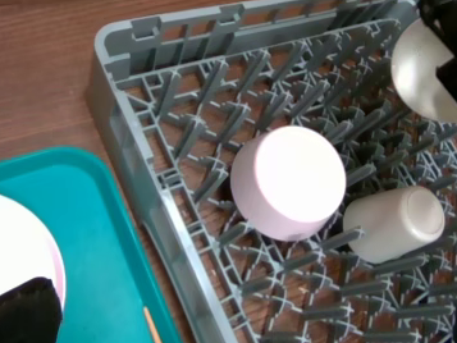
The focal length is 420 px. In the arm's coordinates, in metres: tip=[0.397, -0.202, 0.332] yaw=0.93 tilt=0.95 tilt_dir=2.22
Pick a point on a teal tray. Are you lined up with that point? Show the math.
Teal tray: at (59, 179)
Going straight down, the gripper lands at: (124, 334)
Error right in the image ≈ -0.081 m
Error up in the image ≈ 0.138 m
Image right, in the arm's axes = (cos(yaw), sin(yaw)) = (cos(0.93), sin(0.93)) = (0.598, 0.802)
Image up, in the arm's axes = (-sin(yaw), cos(yaw)) = (-0.802, 0.598)
Move = error right × image right + error up × image up = -0.081 × (0.598, 0.802) + 0.138 × (-0.802, 0.598) = (-0.159, 0.018) m
Target = tip + move = (0.397, -0.202) + (-0.159, 0.018) = (0.238, -0.184) m
Length of the move = √((-0.159)² + 0.018²) = 0.160 m
Lined up (within 0.02 m)? 0.160 ≥ 0.02, so no
